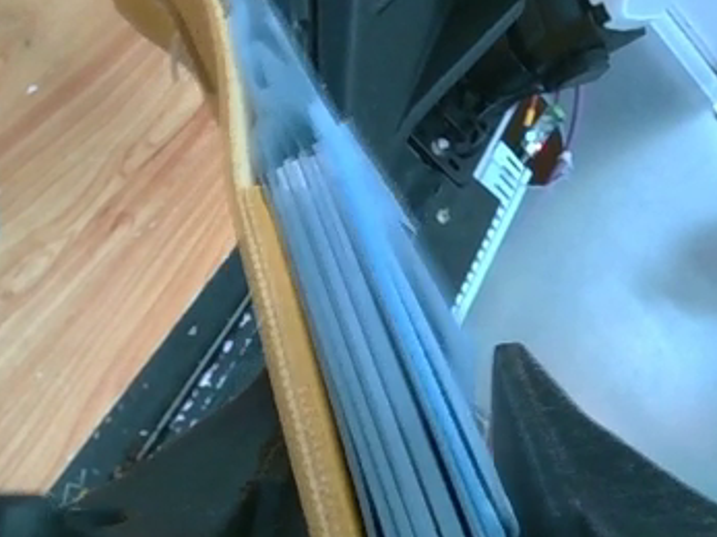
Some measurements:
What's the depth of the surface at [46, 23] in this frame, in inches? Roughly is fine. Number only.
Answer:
19
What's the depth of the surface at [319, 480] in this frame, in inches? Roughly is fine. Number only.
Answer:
4
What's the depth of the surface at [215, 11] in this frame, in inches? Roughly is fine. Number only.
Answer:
4
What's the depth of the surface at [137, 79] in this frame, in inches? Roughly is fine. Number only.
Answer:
20
